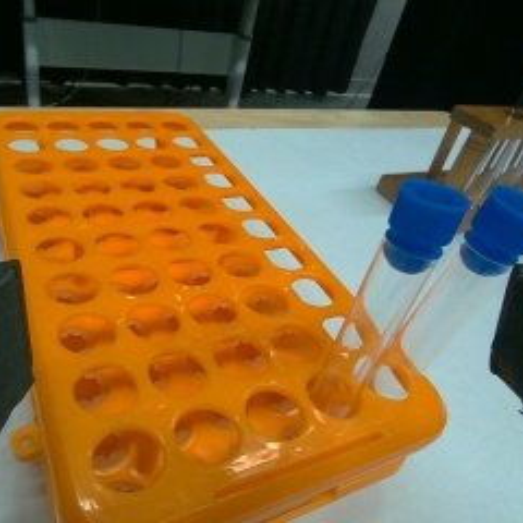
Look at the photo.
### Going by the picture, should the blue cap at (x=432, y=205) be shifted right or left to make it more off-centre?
right

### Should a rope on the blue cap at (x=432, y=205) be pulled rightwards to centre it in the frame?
no

